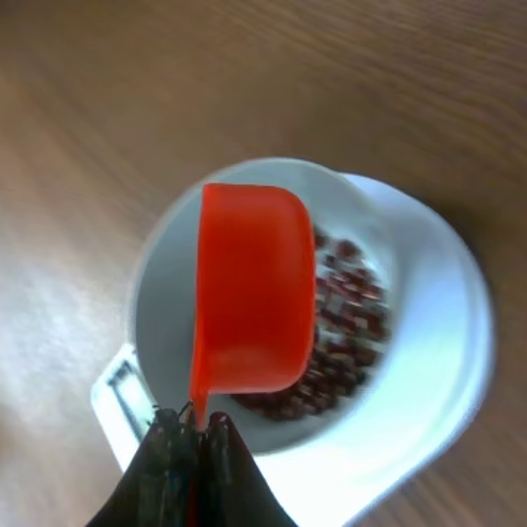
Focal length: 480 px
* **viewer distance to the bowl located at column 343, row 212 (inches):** 8
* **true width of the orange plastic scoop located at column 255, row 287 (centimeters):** 3
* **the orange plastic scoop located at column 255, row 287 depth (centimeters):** 11
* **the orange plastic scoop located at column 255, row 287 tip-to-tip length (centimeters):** 5
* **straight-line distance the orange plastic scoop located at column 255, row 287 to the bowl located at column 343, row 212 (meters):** 0.11
